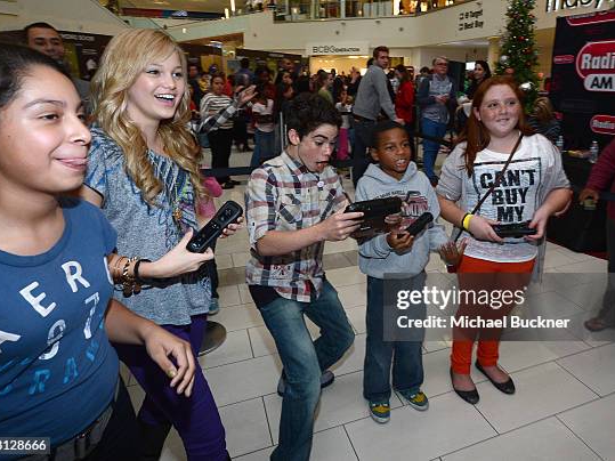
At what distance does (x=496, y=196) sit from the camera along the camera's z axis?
1.91 metres

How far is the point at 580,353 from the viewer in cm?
255

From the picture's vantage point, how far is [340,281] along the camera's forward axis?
3588 mm

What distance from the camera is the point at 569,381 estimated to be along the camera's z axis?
7.55ft

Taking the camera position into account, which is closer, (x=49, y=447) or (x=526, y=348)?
(x=49, y=447)

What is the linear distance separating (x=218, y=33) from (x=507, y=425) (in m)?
22.7

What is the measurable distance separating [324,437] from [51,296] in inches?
61.3

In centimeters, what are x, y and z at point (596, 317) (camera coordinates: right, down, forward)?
(200, 60, 280)

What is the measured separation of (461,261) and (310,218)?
92 centimetres

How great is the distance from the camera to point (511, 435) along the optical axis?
76.9 inches

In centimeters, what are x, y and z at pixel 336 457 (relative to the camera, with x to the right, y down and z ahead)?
(13, 104, 190)

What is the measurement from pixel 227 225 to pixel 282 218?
0.36 metres

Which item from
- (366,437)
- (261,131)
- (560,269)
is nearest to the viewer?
(366,437)

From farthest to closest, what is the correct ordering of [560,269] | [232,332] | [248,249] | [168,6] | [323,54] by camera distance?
[168,6] → [323,54] → [248,249] → [560,269] → [232,332]

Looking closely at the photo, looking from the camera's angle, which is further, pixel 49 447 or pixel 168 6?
pixel 168 6

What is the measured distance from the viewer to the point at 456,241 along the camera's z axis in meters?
2.05

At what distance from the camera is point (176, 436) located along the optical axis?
207 centimetres

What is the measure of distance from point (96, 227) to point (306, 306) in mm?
966

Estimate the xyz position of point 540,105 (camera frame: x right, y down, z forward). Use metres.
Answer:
(2.48, -1.33, 4.31)

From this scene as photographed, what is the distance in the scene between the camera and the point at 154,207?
127 centimetres

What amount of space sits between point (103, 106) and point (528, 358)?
264cm

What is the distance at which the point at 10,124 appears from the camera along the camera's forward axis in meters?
0.80

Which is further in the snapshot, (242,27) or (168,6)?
(168,6)
